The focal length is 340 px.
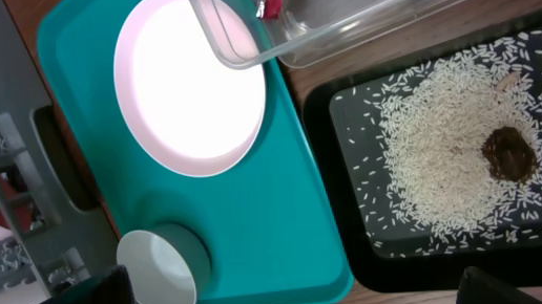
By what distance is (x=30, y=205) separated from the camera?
43.6 centimetres

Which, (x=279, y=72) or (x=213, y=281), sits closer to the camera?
(x=279, y=72)

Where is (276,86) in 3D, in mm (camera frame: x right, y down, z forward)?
(6, -61, 322)

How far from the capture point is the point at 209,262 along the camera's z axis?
41.7 cm

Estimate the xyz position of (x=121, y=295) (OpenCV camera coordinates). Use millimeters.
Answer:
(-40, 38, 92)

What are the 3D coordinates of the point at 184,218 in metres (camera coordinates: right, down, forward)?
(-0.105, 0.082, 0.424)

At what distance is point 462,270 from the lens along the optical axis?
281 mm

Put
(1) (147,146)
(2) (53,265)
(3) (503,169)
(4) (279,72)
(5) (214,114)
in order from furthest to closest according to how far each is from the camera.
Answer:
(2) (53,265), (1) (147,146), (5) (214,114), (4) (279,72), (3) (503,169)

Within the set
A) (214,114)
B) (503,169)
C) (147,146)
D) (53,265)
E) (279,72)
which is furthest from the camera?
(53,265)

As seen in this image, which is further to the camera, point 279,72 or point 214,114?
point 214,114

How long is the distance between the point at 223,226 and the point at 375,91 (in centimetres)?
23.0

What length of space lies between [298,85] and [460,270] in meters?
0.218

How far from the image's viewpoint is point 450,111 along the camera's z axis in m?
0.259

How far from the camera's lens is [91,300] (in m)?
0.079

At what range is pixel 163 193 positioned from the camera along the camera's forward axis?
42.9 cm

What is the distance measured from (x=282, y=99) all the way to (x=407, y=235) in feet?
0.563

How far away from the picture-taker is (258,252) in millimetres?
385

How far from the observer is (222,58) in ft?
0.729

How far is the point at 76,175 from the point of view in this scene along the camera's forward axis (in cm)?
49.0

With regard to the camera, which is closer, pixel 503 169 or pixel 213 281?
pixel 503 169

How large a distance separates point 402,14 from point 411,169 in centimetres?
12.5

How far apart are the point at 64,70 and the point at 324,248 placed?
0.391 m

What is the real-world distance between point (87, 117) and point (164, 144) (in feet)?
0.447
